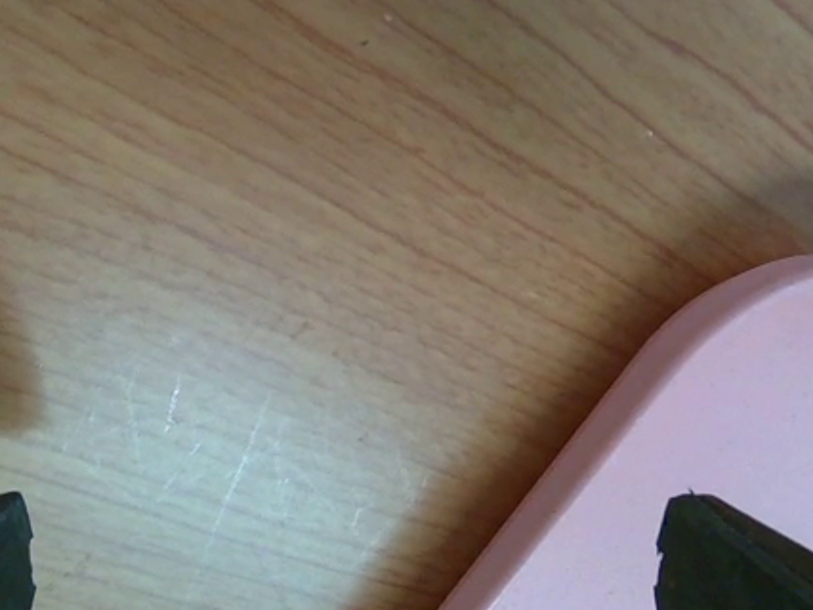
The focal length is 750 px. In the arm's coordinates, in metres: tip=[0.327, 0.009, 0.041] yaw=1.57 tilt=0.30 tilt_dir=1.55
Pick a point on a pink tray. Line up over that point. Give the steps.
Pink tray: at (794, 397)
Spot straight below the gripper: (292, 414)
Offset right in the picture ≈ 0.104 m
Offset up in the picture ≈ -0.016 m (measured parallel to the ground, though from here the point appears above the landing spot)
Picture right, in the arm's axes = (cos(yaw), sin(yaw)) = (cos(1.57), sin(1.57)) = (0.001, 1.000)
Picture up, in the arm's axes = (-sin(yaw), cos(yaw)) = (-1.000, 0.001)
Move = offset right × picture right + offset up × picture up = 0.104 × (0.001, 1.000) + (-0.016) × (-1.000, 0.001) = (0.016, 0.104) m
Target = tip + move = (0.327, 0.009) + (0.016, 0.104) = (0.343, 0.113) m
Distance to move = √(0.016² + 0.104²) = 0.105 m
Lined up already (within 0.02 m)? 0.105 ≥ 0.02, so no
